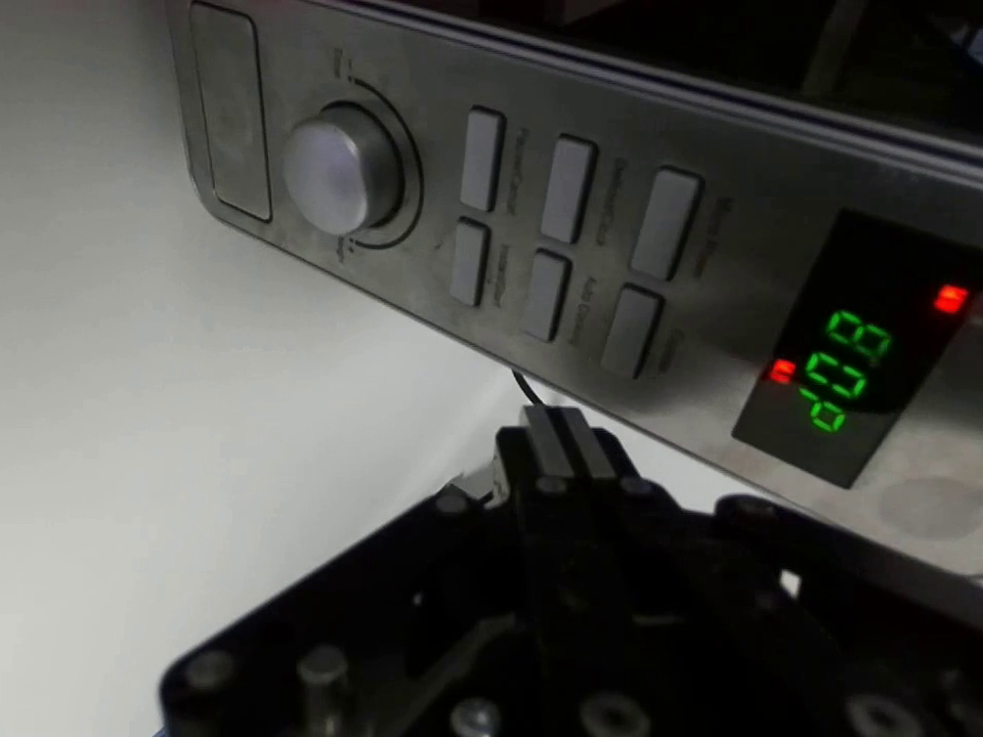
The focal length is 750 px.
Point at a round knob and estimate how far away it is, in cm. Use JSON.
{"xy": [342, 172], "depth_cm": 18.4}
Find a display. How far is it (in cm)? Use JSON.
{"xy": [898, 279], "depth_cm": 12.7}
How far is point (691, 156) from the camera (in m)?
0.140
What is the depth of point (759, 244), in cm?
14.0
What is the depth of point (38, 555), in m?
0.283
